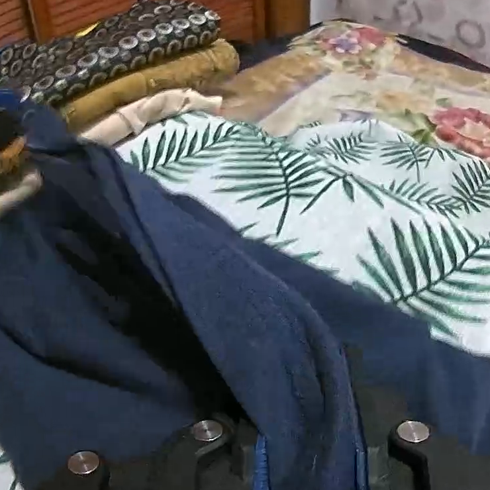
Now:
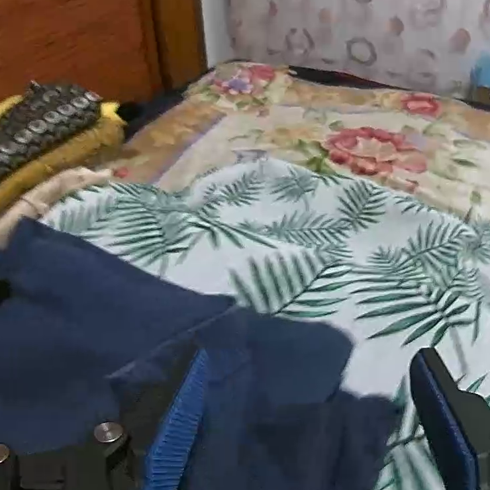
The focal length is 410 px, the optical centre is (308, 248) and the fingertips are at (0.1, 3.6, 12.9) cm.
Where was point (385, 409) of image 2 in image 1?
out of view
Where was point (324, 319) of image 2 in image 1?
[476, 308]
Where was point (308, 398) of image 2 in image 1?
[466, 407]
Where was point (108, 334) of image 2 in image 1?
[205, 301]
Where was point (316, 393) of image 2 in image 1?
[476, 403]
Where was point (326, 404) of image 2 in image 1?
[483, 416]
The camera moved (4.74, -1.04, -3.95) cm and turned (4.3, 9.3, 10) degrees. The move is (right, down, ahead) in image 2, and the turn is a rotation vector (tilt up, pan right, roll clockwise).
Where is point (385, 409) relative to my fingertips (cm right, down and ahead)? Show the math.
Same point in image 1: out of view, so can't triangulate
Depth ≈ 18.2 cm
Right of the camera ≈ 3.7 cm
Down from the camera ≈ 7.7 cm
Offset = (right, down, depth) - fingertips = (3.7, 7.7, 18.2) - (0.1, 3.6, 12.9) = (3.6, 4.1, 5.3) cm
Would the fingertips close on that exact spot? no
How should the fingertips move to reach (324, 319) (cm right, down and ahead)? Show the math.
Same point in image 1: (476, 308)
Lens distortion: too large to triangulate
Depth ≈ 23.5 cm
Right of the camera = (x - centre x) * depth / focal length = (324 - 308) * 23.5 / 410 = 0.9 cm
Down from the camera = (y - centre y) * depth / focal length = (319 - 248) * 23.5 / 410 = 4.1 cm
Offset = (right, down, depth) - fingertips = (0.9, 4.1, 23.5) - (0.1, 3.6, 12.9) = (0.8, 0.5, 10.6) cm
Would the fingertips close on that exact spot? no
